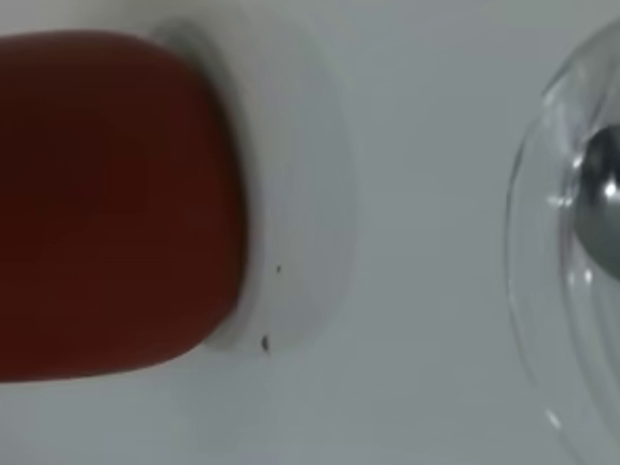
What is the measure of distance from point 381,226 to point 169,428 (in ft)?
0.52

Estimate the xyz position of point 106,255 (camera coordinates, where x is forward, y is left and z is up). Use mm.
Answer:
(309, 49, -6)

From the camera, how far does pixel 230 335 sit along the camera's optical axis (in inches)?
14.34

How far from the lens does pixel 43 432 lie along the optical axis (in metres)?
0.55

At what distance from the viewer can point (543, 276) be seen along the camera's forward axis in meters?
0.24

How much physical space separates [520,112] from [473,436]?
0.230ft

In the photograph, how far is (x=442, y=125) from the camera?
26.1cm

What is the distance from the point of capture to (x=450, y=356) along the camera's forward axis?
268 mm

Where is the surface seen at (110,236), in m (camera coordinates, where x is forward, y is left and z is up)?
(0.310, 0.048, -0.001)

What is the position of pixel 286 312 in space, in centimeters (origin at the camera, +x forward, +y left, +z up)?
(33.1, 0.6, -2.1)

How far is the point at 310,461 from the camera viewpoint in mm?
332

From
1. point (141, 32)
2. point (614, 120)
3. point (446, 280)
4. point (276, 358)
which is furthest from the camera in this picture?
point (141, 32)

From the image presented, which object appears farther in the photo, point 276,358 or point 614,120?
point 276,358

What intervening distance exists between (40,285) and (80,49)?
0.222ft

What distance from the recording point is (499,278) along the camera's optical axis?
0.820 feet

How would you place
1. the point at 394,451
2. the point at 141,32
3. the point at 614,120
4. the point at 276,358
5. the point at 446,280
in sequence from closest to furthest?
the point at 614,120, the point at 446,280, the point at 394,451, the point at 276,358, the point at 141,32

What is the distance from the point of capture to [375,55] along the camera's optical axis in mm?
279

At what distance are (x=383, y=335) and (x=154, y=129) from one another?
81 millimetres

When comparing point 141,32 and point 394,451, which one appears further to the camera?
point 141,32

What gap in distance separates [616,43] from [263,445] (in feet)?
0.59

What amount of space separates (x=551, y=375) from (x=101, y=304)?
12.2cm

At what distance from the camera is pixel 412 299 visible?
278 millimetres

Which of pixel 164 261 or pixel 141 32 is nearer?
pixel 164 261
